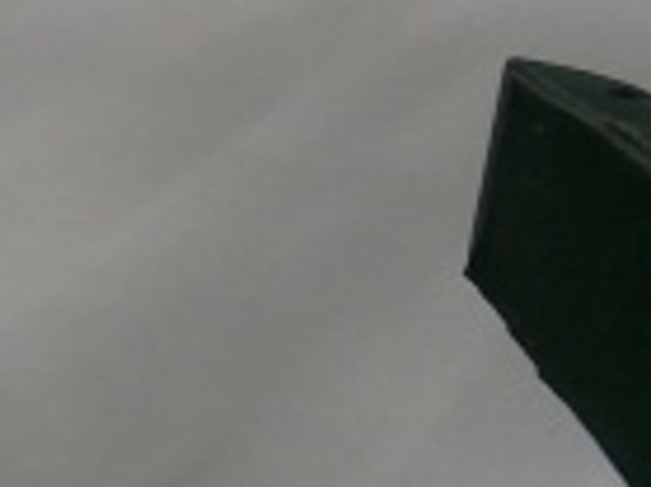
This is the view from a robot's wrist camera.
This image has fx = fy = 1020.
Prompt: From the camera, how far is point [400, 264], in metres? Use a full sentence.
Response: The camera is separated from point [400, 264] by 0.228 m.

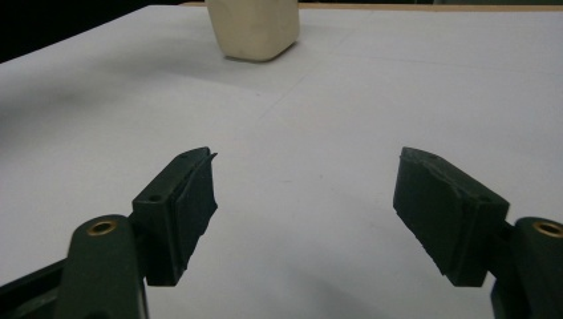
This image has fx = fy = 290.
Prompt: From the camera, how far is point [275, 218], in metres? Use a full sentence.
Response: The camera is separated from point [275, 218] by 0.163 m.

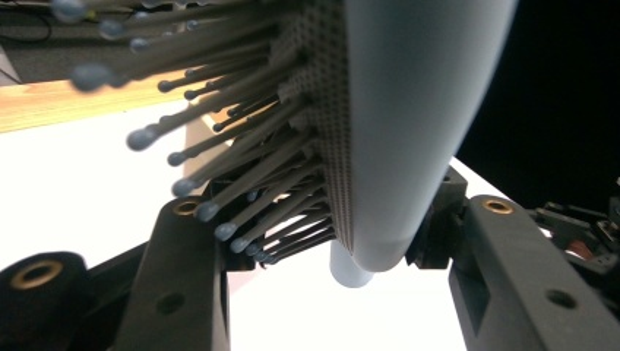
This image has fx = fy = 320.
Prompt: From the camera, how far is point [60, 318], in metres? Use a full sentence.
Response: The camera is separated from point [60, 318] by 0.055 m.

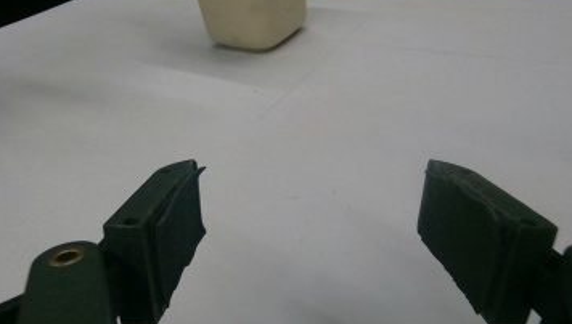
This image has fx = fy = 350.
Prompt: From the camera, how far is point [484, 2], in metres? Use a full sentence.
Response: The camera is separated from point [484, 2] by 0.350 m.

